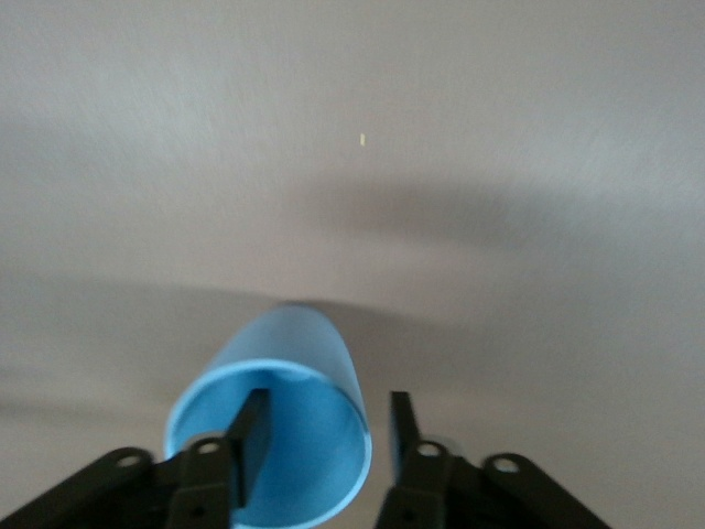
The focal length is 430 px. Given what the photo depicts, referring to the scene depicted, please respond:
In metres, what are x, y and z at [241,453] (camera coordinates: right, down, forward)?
(-0.034, 0.054, 0.125)

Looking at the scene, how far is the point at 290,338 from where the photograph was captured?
0.190 metres

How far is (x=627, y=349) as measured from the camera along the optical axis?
0.915 feet

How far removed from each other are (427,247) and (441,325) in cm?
5.1

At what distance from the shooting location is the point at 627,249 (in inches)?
10.31

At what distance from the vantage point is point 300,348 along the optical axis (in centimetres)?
17.8

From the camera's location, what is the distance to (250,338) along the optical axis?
0.650ft

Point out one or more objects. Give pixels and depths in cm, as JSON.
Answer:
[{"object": "cup", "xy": [290, 425], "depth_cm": 22.7}]

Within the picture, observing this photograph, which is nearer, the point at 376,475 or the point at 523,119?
the point at 523,119

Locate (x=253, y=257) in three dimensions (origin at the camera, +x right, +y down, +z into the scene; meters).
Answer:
(-0.060, -0.007, 0.251)

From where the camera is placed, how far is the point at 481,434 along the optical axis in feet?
0.947

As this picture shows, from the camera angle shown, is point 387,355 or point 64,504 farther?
point 387,355

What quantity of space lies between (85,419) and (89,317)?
0.230 feet

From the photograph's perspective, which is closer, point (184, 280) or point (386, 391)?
point (184, 280)

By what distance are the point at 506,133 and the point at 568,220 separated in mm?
66

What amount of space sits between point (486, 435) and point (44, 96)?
0.332m

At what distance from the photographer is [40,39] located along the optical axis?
21.7 cm

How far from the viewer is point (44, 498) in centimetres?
9.5
